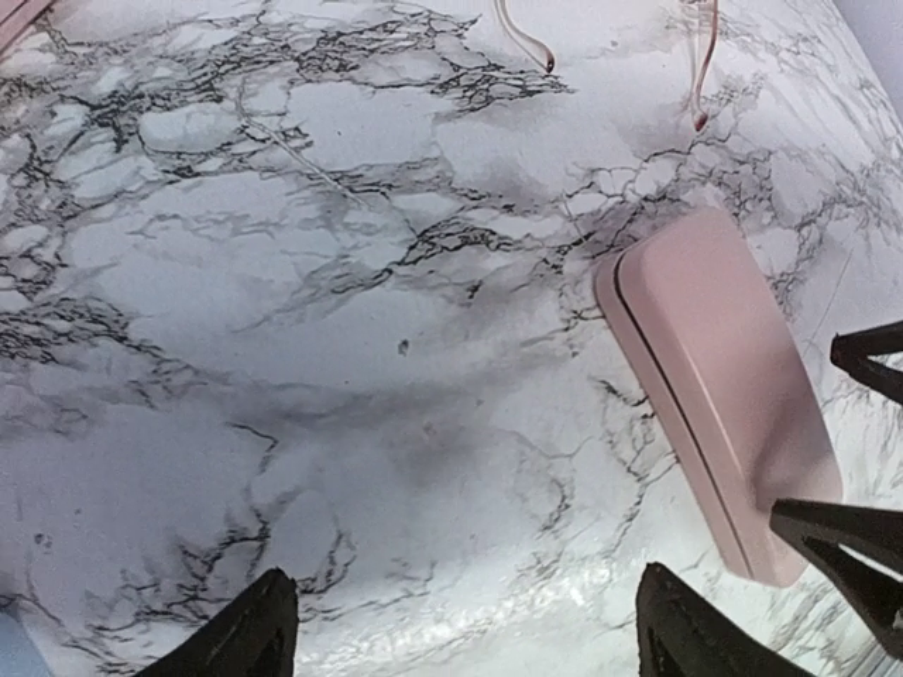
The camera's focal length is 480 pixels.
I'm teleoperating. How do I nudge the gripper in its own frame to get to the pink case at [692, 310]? In the end effector's own frame, reaching the pink case at [692, 310] takes a move of 3.1 inches to the right, 1.4 inches up and 3.3 inches forward.
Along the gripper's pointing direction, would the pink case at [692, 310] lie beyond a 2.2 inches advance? Yes
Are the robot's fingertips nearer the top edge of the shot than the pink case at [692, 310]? No.
